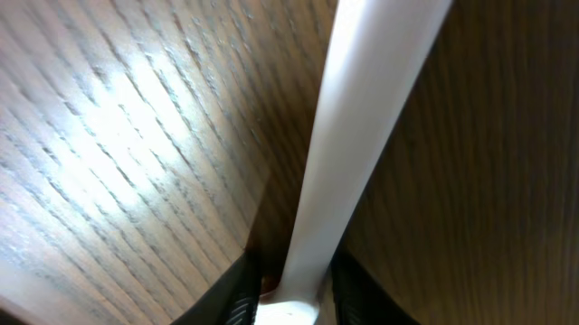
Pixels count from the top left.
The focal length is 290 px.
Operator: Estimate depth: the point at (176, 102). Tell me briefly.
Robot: 69mm.
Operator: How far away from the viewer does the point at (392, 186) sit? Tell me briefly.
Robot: Roughly 85mm from the viewpoint.
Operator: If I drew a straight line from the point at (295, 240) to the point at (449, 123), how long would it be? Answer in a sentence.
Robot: That's roughly 53mm.
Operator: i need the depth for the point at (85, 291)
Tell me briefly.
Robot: Looks like 97mm.
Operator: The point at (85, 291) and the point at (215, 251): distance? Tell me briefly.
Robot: Somewhere around 48mm.
